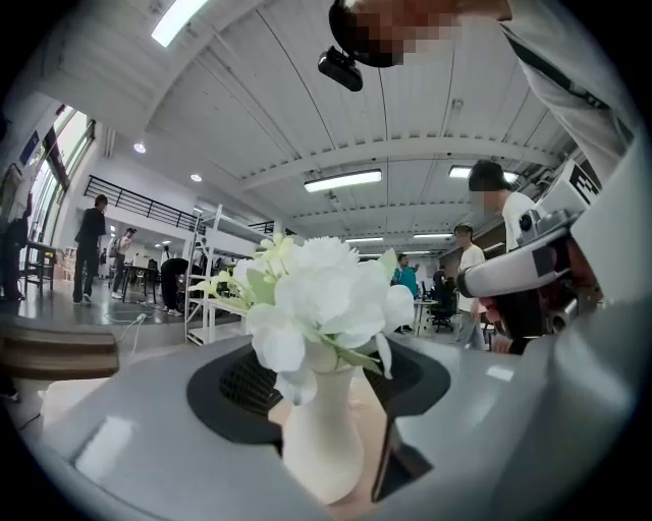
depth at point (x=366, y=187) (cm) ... 286.0
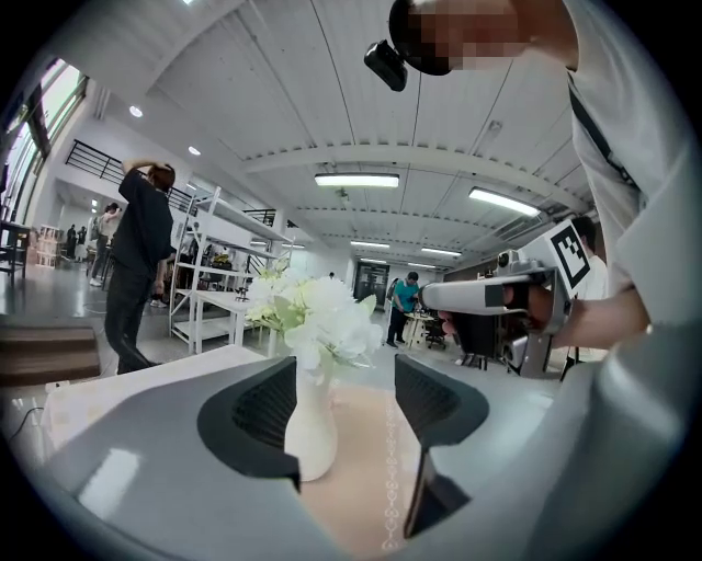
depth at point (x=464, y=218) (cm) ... 313.6
